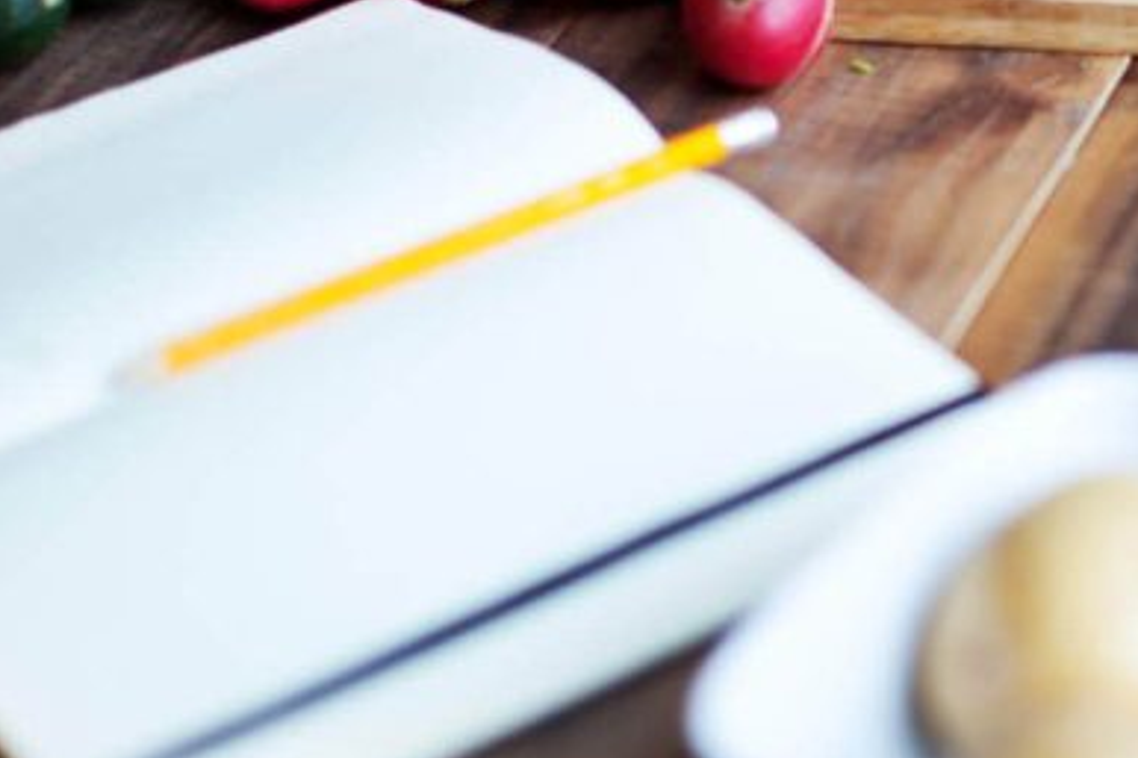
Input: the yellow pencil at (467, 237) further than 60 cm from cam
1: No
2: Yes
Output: 2
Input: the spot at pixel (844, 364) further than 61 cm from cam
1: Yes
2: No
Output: 1
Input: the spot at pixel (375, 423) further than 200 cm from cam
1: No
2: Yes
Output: 1
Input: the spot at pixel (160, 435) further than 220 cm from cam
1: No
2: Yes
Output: 1
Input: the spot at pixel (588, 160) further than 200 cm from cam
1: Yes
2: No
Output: 2
